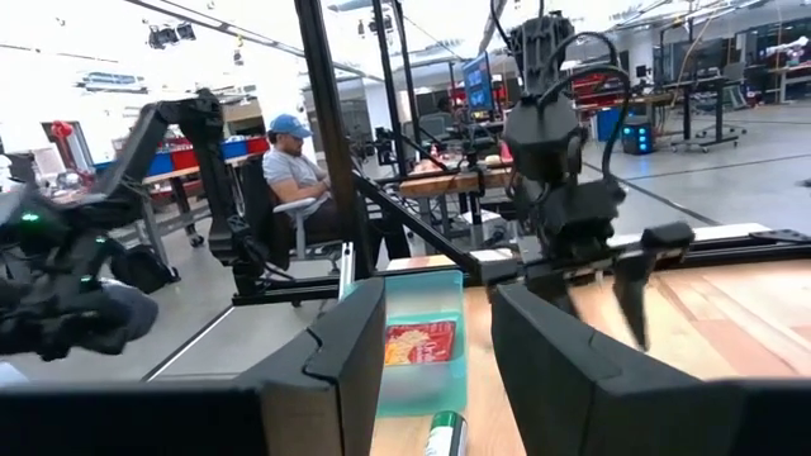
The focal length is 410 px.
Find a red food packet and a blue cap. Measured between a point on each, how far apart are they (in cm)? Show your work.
Red food packet: pixel (417, 342), depth ≈ 56.1 cm
Blue cap: pixel (290, 126), depth ≈ 259.2 cm
Difference across the image ≈ 107.0 cm
Depth difference = 259.2 - 56.1 = 203.1 cm
Total distance = sqrt(difference across the image^2 + depth difference^2) = sqrt(107.0^2 + 203.1^2) = 229.6 cm
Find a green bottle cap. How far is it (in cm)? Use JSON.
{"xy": [445, 419], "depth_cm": 40.6}
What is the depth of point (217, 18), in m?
4.64
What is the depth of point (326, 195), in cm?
263.6
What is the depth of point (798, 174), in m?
3.84
